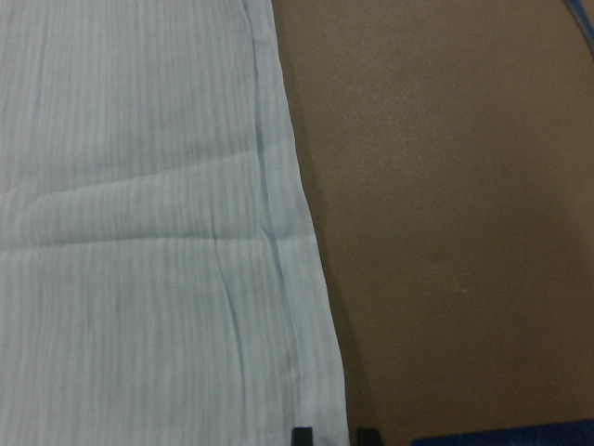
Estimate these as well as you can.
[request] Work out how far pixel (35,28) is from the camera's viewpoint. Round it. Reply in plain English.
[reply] About 10 inches.
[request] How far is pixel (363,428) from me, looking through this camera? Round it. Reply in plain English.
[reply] Its depth is about 6 inches.
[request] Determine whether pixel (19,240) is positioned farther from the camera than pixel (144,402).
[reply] yes
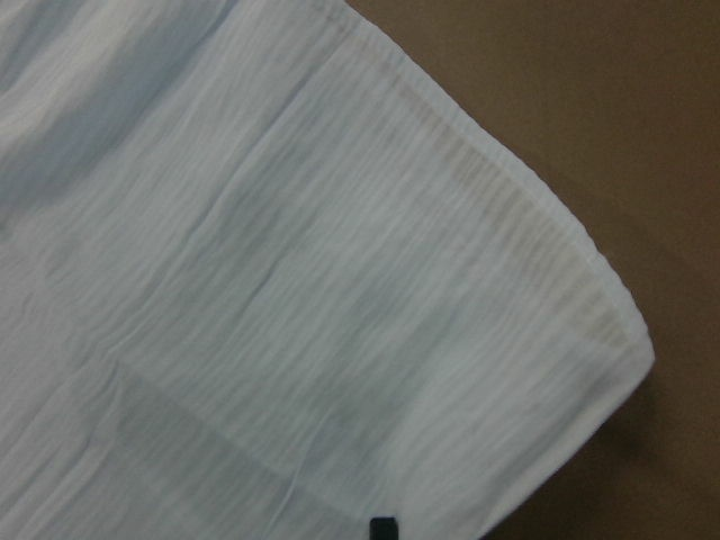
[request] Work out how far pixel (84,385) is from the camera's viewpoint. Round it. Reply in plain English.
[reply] About 7 inches.
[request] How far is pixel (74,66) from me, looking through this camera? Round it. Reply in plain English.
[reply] Its depth is about 9 inches.
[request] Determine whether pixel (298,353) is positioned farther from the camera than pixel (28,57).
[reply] no
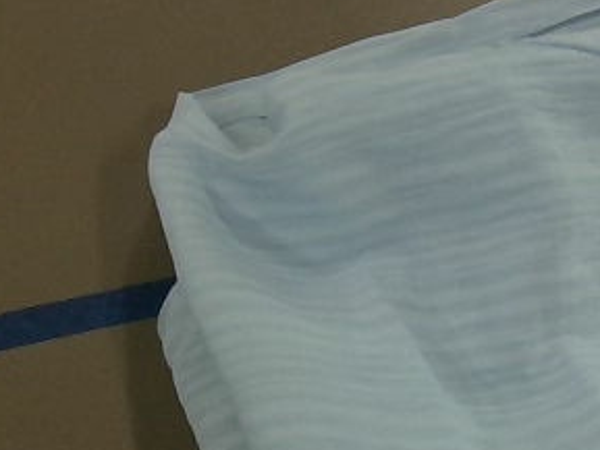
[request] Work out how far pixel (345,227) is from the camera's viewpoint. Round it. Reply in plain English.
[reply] About 10 inches.
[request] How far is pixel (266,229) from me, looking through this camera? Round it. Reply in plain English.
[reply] Its depth is about 9 inches.
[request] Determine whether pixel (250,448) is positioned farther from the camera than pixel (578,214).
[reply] no
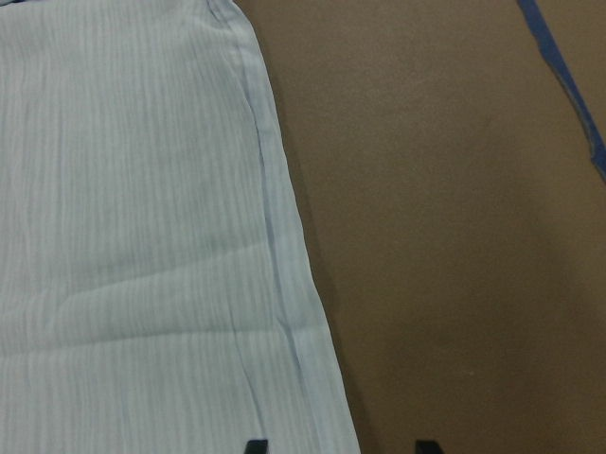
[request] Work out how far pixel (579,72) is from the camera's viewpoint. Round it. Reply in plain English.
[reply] About 9 inches.
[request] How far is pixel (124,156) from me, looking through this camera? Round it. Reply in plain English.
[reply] Its depth is about 10 inches.
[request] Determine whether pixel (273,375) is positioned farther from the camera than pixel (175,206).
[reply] no
